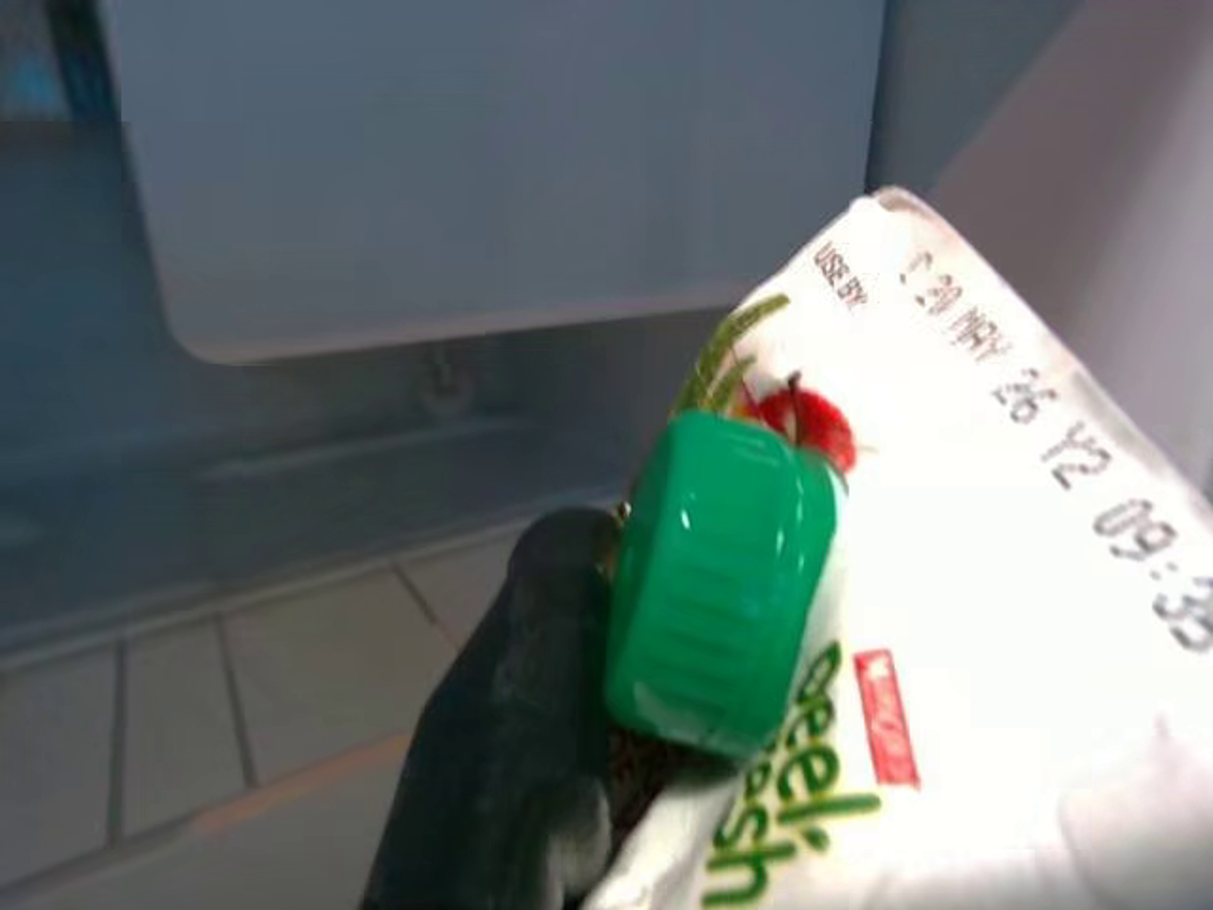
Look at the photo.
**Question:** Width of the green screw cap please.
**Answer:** 1.7 centimetres

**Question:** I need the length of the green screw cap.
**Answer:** 2.7 centimetres

